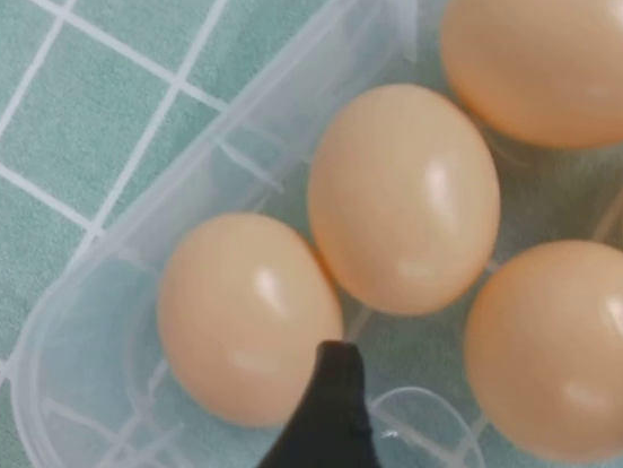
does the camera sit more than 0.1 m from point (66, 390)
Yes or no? yes
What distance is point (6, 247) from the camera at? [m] 0.215 m
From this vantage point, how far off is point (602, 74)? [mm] 149 mm
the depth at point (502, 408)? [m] 0.151 m
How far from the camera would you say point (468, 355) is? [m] 0.159 m
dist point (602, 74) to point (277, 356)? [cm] 9.4 cm
